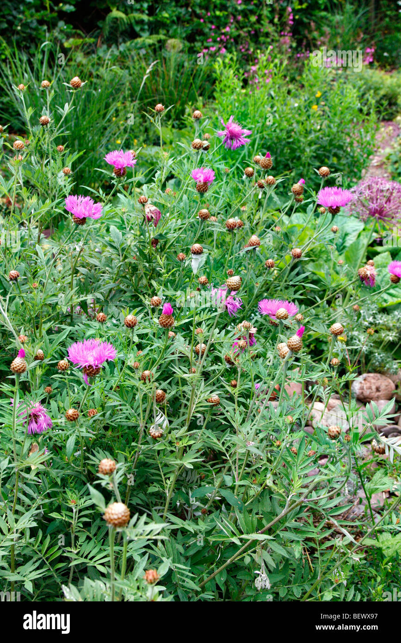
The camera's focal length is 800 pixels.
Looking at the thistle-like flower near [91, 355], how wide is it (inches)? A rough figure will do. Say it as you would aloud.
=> two inches
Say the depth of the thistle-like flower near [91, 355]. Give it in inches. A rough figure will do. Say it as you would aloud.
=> forty inches
